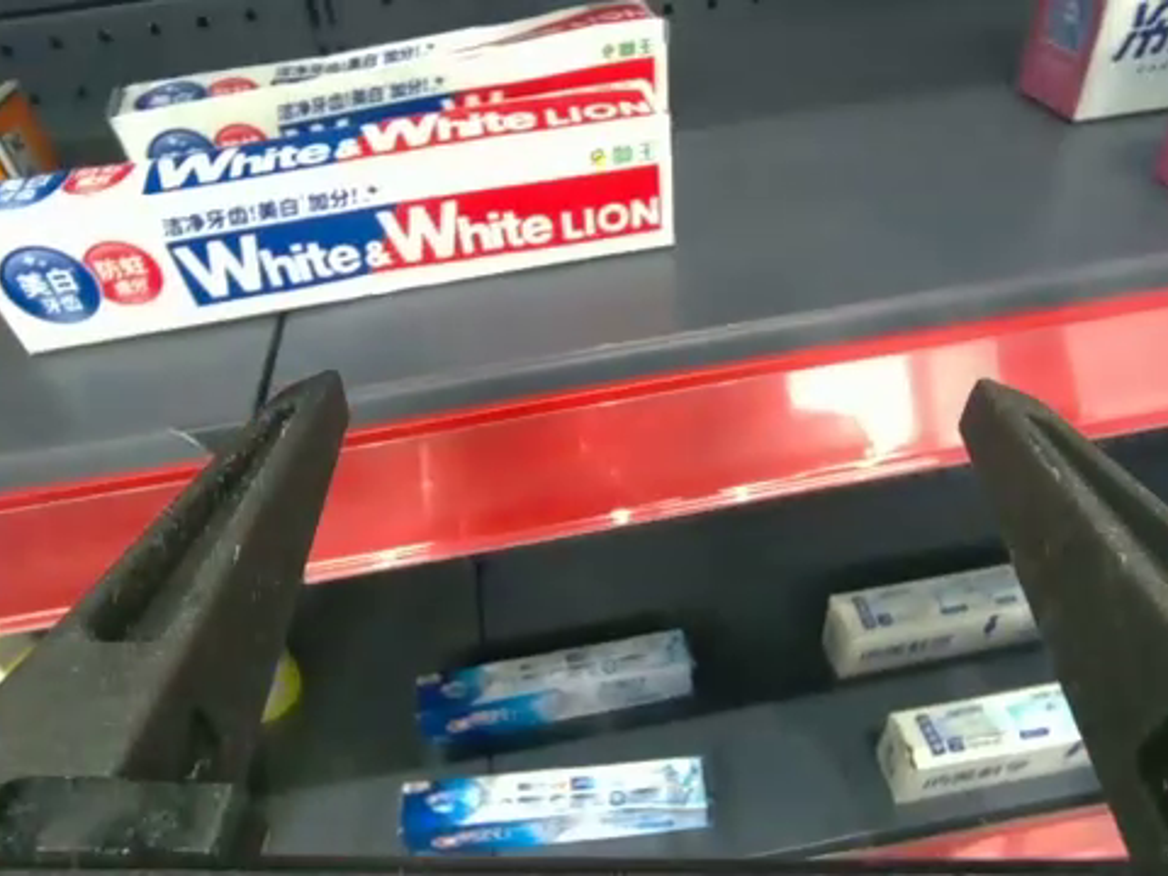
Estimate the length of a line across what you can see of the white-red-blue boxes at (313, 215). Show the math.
Actual size ≈ 5.0 cm
Endpoints: (302, 140), (328, 304)
Apparent size = √((328 - 302)² + (304 - 140)²) = 166 px
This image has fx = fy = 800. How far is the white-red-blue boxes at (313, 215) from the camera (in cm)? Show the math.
Depth = focal length · actual size / apparent size = 800 · 5.0 / 166 = 24.1 cm
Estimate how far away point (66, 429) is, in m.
0.22
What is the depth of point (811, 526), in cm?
71.9
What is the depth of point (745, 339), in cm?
22.5
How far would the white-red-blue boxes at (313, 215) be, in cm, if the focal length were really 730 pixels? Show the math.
Depth = focal length · actual size / apparent size = 730 · 5.0 / 166 = 22.0 cm
